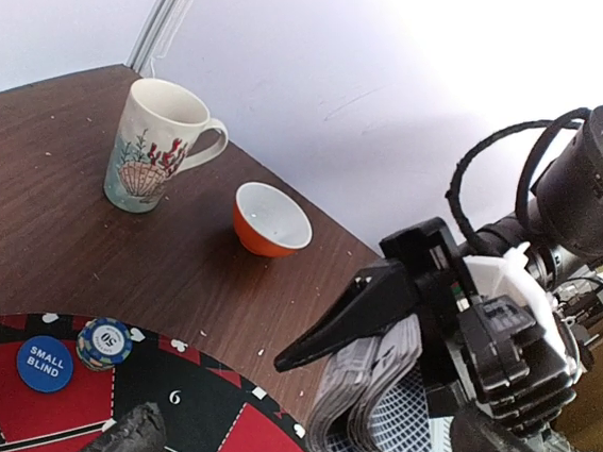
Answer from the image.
**Is the white-and-orange bowl seen at 270,220 or the white patterned mug located closer to the gripper's fingertips?**
white patterned mug

**Pretend the robot grabs the blue-white chip and brings it to the white-and-orange bowl seen at 270,220. Does the gripper carry it left or right in the frame?**
right

**Moving 200mm along the pointing direction, do the gripper's fingertips overshoot the blue-white chip? Reply YES or NO.**
YES

**Toward the white-and-orange bowl seen at 270,220, does the blue-white chip need to move up or down in the image?**
up

